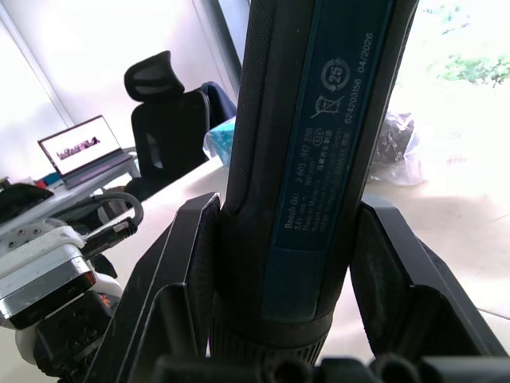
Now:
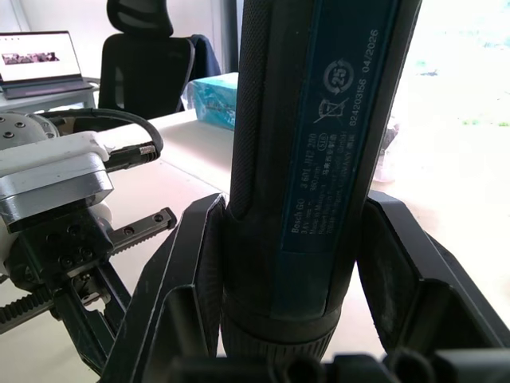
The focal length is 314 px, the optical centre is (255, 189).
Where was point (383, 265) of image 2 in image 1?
on the gripper
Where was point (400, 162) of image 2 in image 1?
[426, 157]
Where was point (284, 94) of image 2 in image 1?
on the gripper
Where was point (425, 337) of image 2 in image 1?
on the gripper
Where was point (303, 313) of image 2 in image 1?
on the gripper
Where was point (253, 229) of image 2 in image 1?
on the gripper
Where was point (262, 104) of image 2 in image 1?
on the gripper
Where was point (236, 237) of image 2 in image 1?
on the gripper
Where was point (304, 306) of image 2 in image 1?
on the gripper
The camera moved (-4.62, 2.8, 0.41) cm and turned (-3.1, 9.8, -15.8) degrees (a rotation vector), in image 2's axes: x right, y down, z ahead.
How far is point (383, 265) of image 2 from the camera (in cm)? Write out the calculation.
Match in image 1: it moves with the camera, so can't triangulate
Depth by eye ≈ 6.8 cm
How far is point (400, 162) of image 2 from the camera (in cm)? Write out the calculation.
Match in image 1: (426, 157)
Lens distortion: small
With the camera's turn undone = (426, 157) rotated by (3.1, -9.8, 15.8) degrees = (367, 180)
Parallax in x = 367 − 400 = -33 px
Pixels from centre = 367 − 255 = 112 px
Depth = (focal length × move right − pixels from centre × move ahead) / parallax = (314 × (-4.62) − 112 × 0.41) / (-33) = (-1450.68 − 45.92) / (-33) = -1496.6 / (-33) = 45.4 cm
